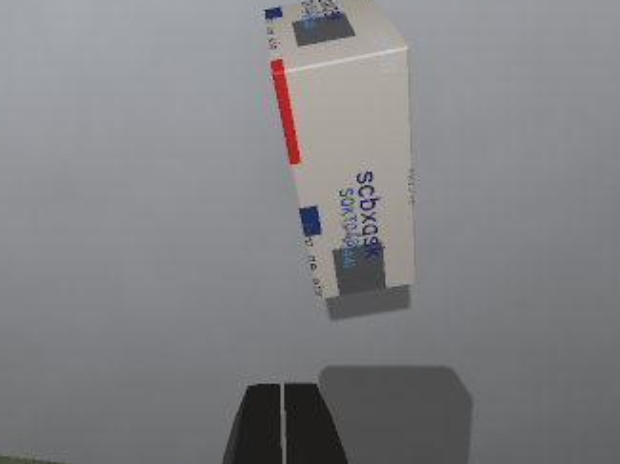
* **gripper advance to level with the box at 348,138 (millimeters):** 94
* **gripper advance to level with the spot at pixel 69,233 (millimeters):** 164
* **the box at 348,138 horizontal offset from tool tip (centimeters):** 2.7 to the right
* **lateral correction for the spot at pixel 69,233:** left
